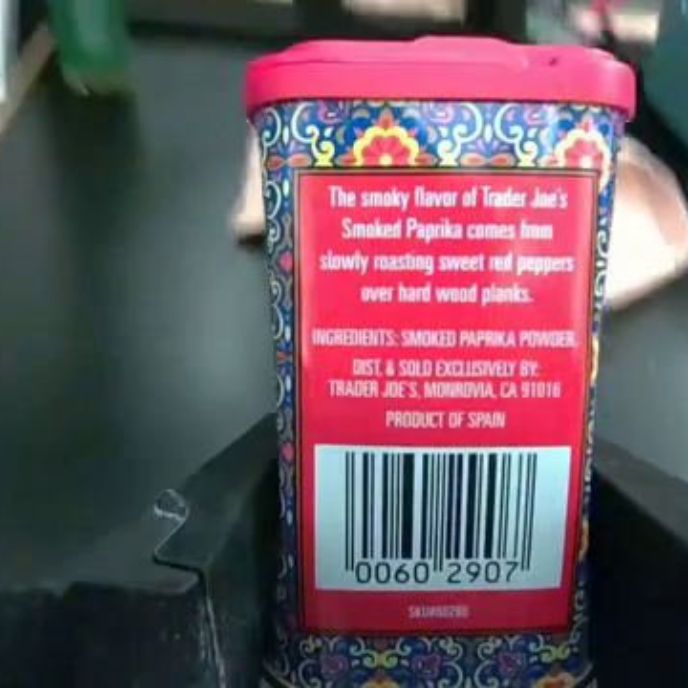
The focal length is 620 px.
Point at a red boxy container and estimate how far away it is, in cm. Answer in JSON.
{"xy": [438, 140], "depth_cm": 6.8}
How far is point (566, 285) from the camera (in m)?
0.070
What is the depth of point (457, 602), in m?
0.075
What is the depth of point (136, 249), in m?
0.310
